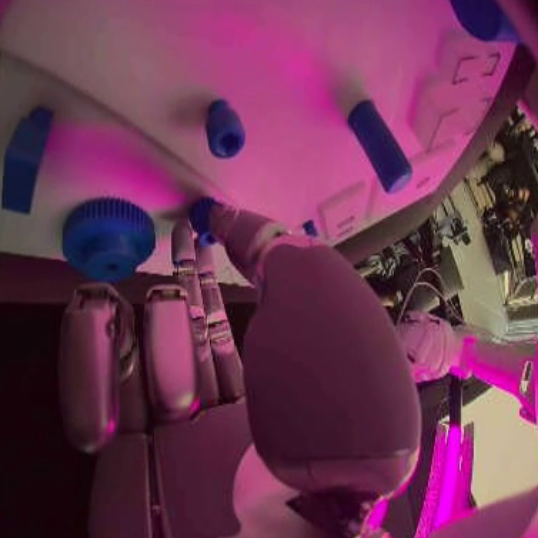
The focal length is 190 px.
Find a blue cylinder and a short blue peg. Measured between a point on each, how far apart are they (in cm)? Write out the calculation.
Blue cylinder: pixel (381, 144), depth ≈ 6.7 cm
Short blue peg: pixel (223, 127), depth ≈ 5.4 cm
Gap across the image ≈ 7.0 cm
Depth gap = 6.7 − 5.4 = 1.3 cm
Total distance = √(gap across the image² + depth gap²) = √(7.0² + 1.3²) = 7.1 cm
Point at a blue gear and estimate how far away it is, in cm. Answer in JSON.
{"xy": [107, 237], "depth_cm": 9.0}
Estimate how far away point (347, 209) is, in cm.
18.6
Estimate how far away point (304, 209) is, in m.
0.167
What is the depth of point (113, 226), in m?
0.088
